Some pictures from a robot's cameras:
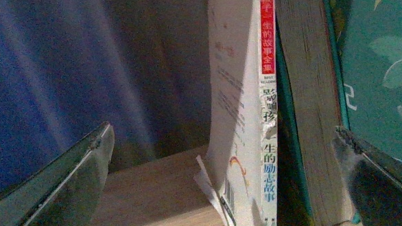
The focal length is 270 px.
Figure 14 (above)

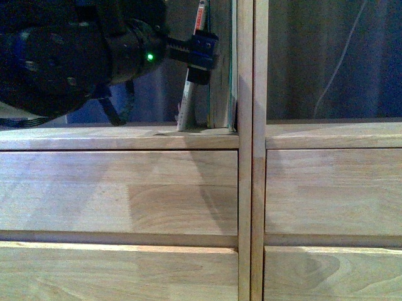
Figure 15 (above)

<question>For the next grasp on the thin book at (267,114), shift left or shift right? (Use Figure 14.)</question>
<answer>right</answer>
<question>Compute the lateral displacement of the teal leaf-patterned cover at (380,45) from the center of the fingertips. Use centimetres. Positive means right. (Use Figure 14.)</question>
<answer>8</answer>
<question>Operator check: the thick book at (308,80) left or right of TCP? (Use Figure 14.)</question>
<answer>right</answer>
